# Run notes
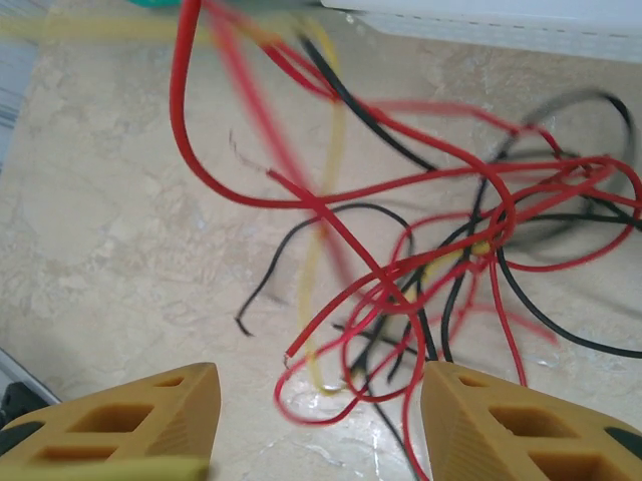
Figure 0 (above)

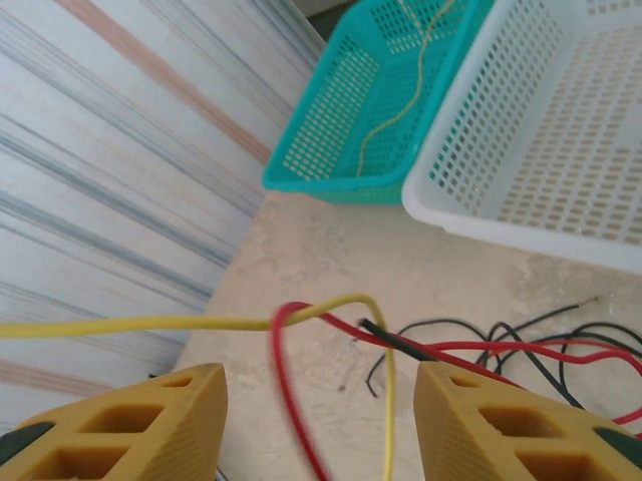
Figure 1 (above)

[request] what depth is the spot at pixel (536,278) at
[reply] I'd estimate 364 mm.
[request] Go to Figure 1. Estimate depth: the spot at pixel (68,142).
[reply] The camera is 594 mm from the spot at pixel (68,142).
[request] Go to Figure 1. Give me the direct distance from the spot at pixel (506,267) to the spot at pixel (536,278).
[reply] Estimated: 30 mm.
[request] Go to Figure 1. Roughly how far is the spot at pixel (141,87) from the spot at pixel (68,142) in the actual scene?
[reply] Approximately 145 mm.
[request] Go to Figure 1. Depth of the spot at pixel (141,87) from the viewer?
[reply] Estimated at 645 mm.
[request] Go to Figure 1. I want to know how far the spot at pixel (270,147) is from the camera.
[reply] I'd estimate 817 mm.
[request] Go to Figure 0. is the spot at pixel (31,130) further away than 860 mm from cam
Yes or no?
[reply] No.
